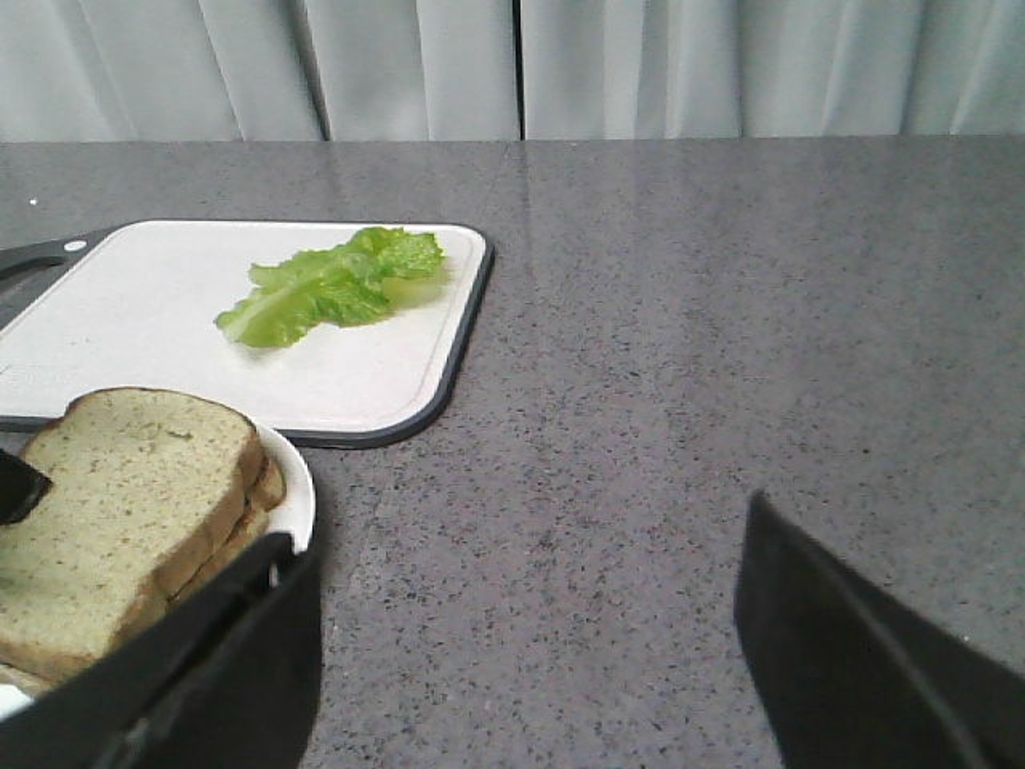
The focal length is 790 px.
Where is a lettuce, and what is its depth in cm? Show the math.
Location: (337, 284)
Edge pixels: (217, 324), (441, 251)
Size in the image = √((441 − 217)² + (324 − 251)²) = 236 px
Physical size ≈ 15.0 cm
Distance = focal length × physical size ÷ size in the image = 790 × 15.0 ÷ 236 = 50.2 cm
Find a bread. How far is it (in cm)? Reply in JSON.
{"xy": [154, 471], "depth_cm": 35.5}
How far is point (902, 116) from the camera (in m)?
0.696
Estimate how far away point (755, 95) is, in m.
0.707
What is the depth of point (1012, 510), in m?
0.360
